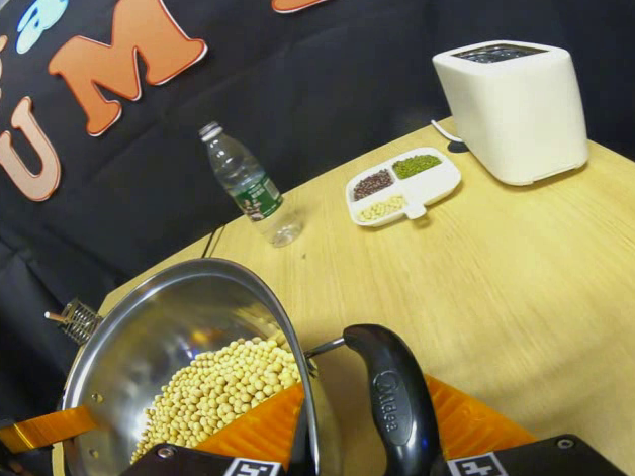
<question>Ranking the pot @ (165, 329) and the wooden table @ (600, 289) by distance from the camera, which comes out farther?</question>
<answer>The pot, it's more distant.</answer>
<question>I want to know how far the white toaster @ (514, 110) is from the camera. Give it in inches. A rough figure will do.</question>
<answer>Estimated at 9 inches.</answer>
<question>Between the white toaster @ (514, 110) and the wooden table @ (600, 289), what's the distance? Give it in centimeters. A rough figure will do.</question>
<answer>Looks like 19 centimeters.</answer>
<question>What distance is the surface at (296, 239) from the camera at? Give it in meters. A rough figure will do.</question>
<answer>Depth: 0.47 meters.</answer>
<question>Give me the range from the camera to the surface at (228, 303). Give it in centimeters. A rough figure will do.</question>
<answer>Looks like 21 centimeters.</answer>
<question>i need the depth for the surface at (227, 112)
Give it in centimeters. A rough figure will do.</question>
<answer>I'd estimate 61 centimeters.</answer>
